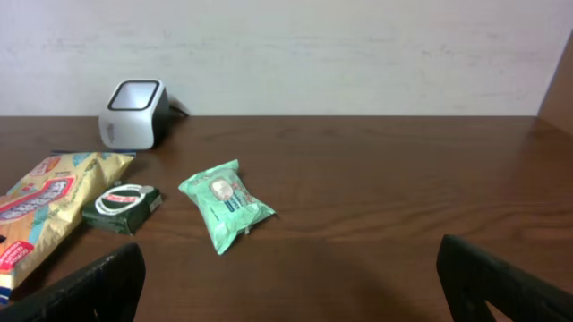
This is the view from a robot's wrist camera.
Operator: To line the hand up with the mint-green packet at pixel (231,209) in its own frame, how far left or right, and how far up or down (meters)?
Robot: Move the gripper 0.058 m to the left and 0.108 m down.
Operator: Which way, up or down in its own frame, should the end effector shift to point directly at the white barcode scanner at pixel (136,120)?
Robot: Move the gripper down.
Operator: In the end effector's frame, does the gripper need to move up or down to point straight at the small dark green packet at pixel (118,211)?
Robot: It's down.
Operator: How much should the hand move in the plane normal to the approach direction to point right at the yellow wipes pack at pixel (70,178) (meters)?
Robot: The sideways and vertical offset from the gripper's axis to the yellow wipes pack at pixel (70,178) is 0.264 m to the left and 0.096 m down.
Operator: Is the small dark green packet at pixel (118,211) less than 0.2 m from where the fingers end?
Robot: no
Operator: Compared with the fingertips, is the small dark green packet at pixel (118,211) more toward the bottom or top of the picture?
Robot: The small dark green packet at pixel (118,211) is closer to the top edge than the fingertips.
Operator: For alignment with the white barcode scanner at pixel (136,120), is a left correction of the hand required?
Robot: yes
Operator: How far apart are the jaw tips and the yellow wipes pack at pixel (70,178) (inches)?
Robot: 14.5 in away.
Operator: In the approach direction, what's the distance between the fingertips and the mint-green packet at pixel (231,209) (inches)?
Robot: 7.5 in.
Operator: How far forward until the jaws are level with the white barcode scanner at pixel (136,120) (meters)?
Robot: Still 0.370 m.
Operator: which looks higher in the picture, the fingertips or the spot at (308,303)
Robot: The fingertips are higher in the picture.
